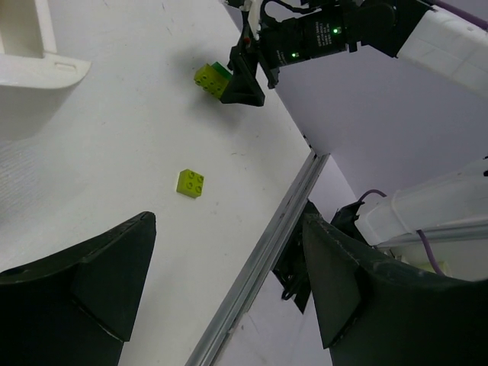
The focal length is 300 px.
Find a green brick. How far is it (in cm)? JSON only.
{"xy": [191, 181], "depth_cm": 43.3}
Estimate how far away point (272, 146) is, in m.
0.626
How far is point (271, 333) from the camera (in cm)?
49.6
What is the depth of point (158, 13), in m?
0.487
